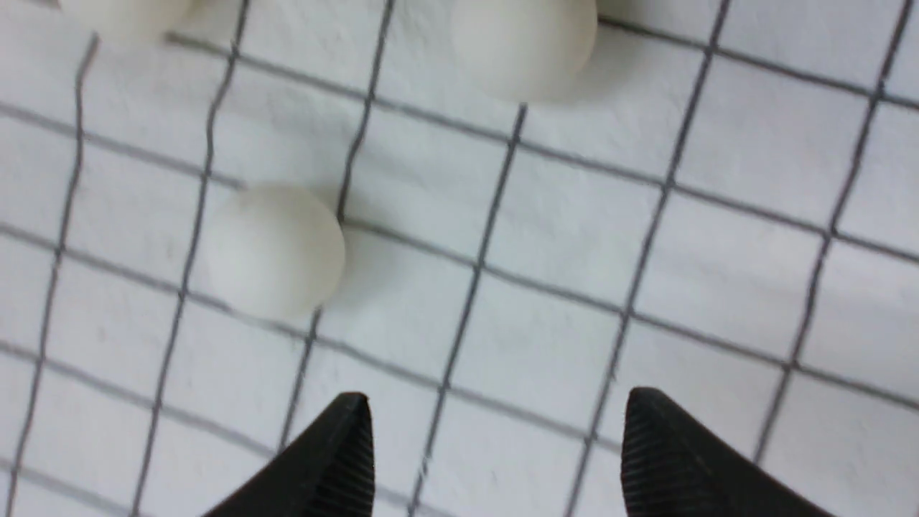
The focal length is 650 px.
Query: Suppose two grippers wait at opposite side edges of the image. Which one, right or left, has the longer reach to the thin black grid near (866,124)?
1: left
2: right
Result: 1
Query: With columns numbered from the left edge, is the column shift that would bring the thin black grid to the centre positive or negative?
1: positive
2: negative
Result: 2
